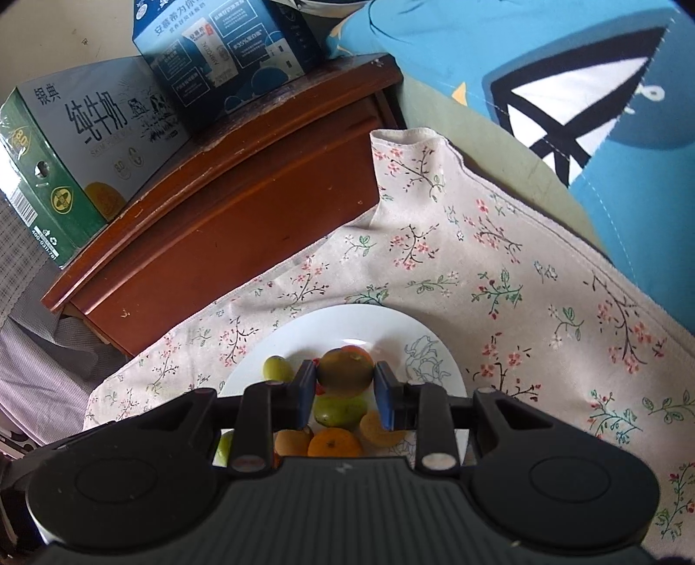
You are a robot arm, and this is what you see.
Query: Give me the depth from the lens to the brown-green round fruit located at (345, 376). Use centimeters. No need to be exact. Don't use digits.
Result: thirteen centimetres
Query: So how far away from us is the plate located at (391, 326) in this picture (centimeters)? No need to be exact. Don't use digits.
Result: twenty-four centimetres
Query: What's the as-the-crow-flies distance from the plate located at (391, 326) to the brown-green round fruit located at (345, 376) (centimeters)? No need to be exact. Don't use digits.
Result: eleven centimetres
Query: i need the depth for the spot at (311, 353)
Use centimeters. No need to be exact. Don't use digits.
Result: twenty-six centimetres
